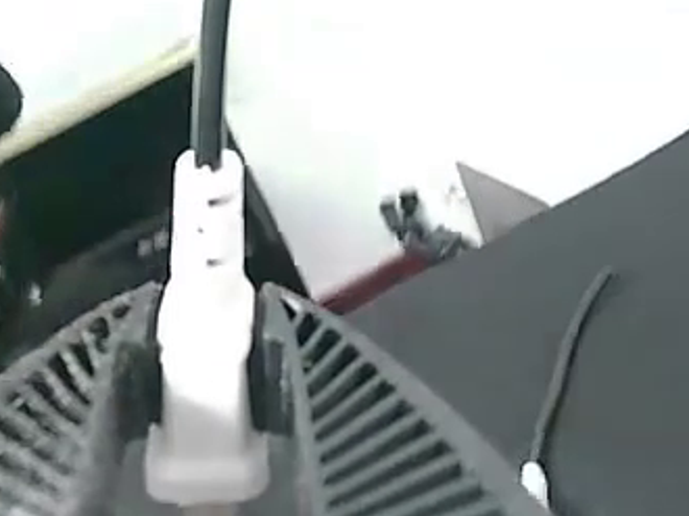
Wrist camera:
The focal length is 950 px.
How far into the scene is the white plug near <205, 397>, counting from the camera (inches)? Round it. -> Maybe 5 inches.
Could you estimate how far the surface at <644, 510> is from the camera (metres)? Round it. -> The surface at <644, 510> sits about 0.33 metres away.
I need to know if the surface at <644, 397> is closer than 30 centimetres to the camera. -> no
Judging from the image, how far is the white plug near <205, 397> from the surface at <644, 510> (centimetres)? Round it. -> ~24 centimetres
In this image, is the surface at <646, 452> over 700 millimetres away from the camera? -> no
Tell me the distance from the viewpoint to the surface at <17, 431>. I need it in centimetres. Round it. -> It's roughly 9 centimetres from the lens.
